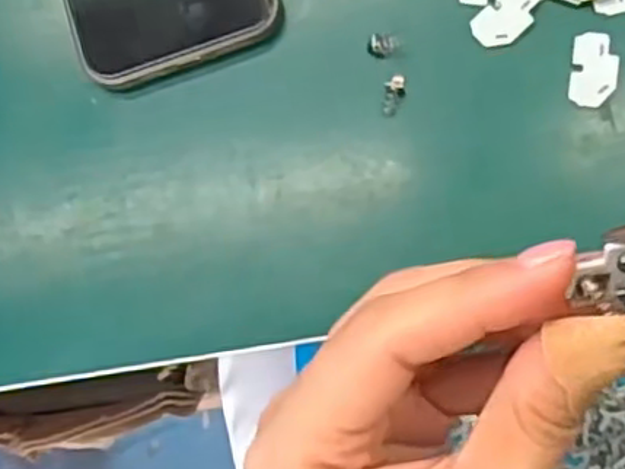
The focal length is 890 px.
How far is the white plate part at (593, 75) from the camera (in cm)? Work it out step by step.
Endpoints: (598, 32), (590, 109)
Real size: about 2.7 cm
Size in the image = sqrt((598 - 590)^2 + (109 - 32)^2) = 77 px
Depth = focal length * real size / size in the image = 890 * 2.7 / 77 = 31.2 cm
